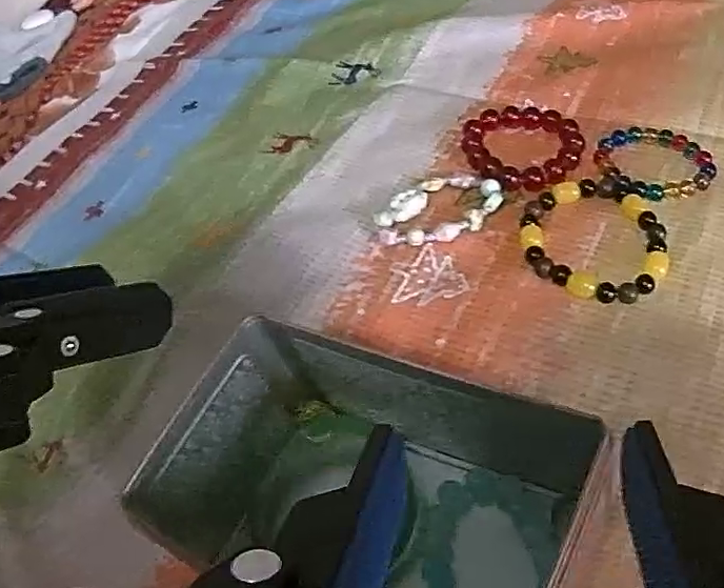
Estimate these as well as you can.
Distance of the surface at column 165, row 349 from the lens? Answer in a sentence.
It's roughly 32.6 cm from the lens.

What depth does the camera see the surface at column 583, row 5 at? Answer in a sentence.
Its depth is about 43.9 cm.

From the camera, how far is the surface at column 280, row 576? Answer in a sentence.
The surface at column 280, row 576 sits about 7.8 cm away.

